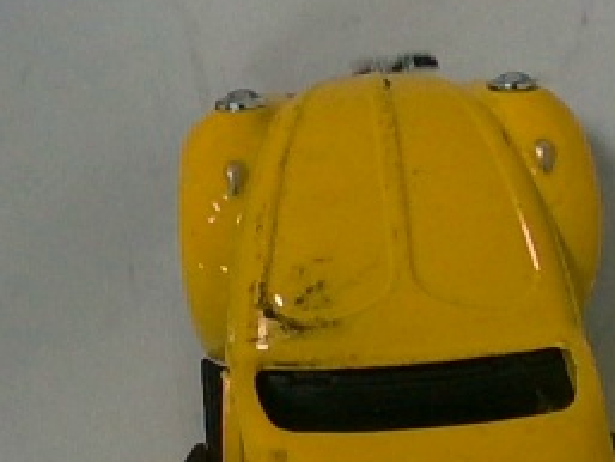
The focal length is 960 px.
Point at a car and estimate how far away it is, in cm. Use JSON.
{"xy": [388, 223], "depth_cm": 9.3}
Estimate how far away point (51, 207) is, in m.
0.13
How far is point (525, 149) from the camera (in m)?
0.10
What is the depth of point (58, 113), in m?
0.13
